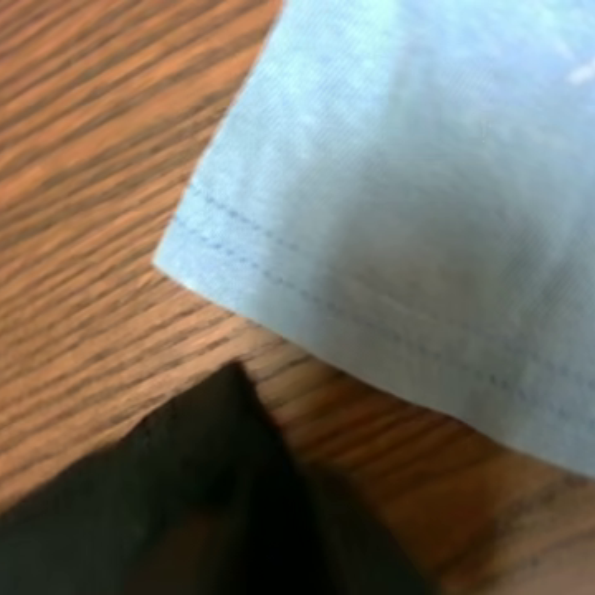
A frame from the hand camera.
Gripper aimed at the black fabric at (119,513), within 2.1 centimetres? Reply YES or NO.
NO
